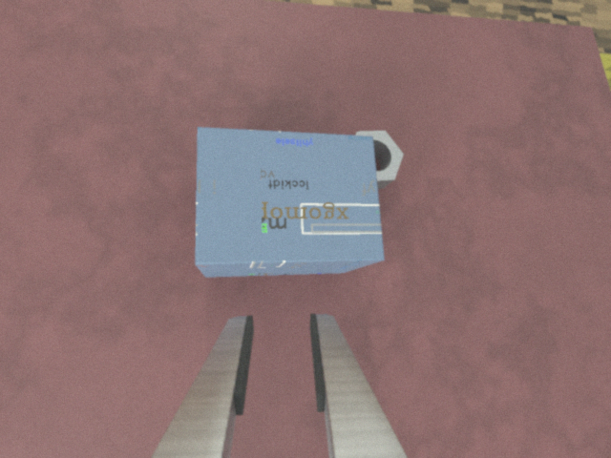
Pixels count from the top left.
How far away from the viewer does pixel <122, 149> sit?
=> 24.3cm
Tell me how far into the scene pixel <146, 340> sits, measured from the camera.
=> 22.1cm
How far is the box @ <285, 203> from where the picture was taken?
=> 18.1cm
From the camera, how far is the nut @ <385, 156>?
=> 27.0cm
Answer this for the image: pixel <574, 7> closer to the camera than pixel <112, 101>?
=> no
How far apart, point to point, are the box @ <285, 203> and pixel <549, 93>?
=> 30.4cm
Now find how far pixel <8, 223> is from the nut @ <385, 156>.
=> 25.4cm
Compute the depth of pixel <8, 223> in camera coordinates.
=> 22.0cm
